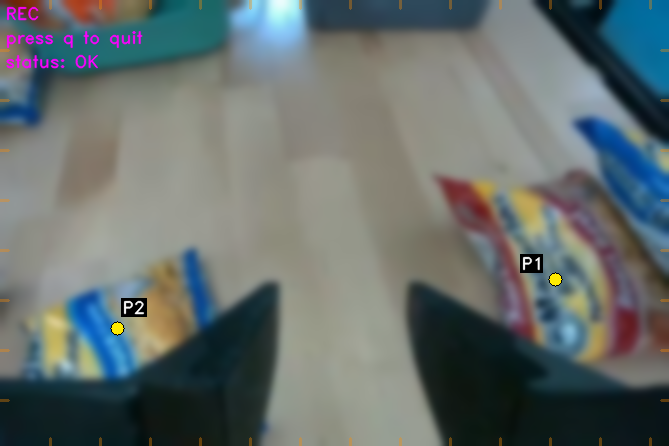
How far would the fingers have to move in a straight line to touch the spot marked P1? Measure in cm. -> 15.9
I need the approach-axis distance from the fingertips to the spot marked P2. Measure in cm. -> 9.5
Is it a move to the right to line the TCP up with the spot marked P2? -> no
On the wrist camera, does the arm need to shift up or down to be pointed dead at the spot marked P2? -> down
